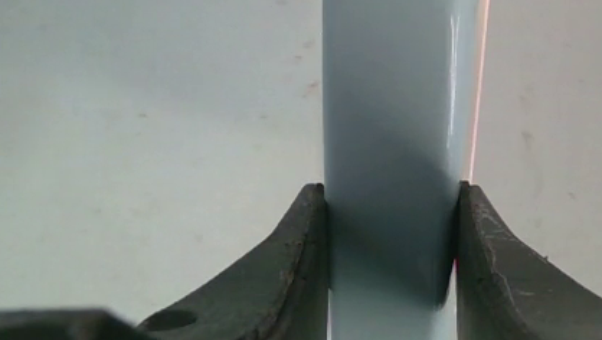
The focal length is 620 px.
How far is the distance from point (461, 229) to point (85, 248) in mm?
158

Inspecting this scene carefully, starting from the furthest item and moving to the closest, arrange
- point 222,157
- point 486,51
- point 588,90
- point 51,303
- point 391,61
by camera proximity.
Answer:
point 588,90 > point 486,51 > point 222,157 > point 51,303 > point 391,61

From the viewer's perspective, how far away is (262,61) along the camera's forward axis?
266 mm

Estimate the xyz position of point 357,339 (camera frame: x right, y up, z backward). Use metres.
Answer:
(0.013, -0.038, -0.141)

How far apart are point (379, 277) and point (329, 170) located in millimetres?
26

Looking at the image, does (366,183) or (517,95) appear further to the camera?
(517,95)

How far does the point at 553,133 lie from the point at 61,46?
28.0 cm

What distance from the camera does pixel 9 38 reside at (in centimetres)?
21.9

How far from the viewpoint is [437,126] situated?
0.382 feet

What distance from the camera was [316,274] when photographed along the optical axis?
92 millimetres

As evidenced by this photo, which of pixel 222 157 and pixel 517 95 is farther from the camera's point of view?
pixel 517 95

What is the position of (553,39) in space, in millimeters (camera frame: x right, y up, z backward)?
(160, 83, -369)

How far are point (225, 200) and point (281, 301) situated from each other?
0.583 feet

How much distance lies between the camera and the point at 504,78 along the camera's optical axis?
345mm

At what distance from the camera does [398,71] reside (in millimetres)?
113

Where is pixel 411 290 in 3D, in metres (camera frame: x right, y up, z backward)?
(0.024, -0.026, -0.133)

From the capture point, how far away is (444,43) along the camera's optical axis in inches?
4.32

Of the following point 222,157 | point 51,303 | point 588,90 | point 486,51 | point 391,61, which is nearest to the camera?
point 391,61

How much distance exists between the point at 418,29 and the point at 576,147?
31.5 centimetres

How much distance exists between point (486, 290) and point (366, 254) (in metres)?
0.050

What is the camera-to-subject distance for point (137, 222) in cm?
24.1

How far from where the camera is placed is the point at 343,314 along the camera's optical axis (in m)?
0.139

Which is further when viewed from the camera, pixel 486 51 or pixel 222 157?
pixel 486 51
